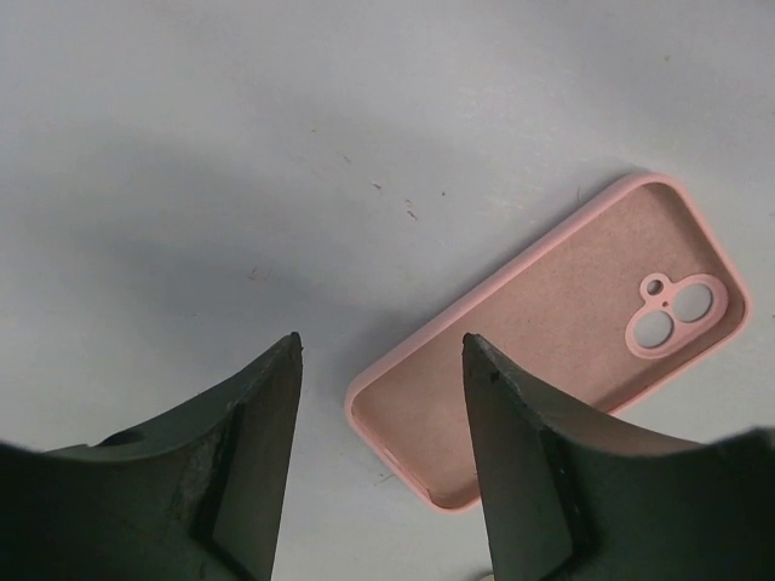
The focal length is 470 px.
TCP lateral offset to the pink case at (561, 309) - Right by 68mm.
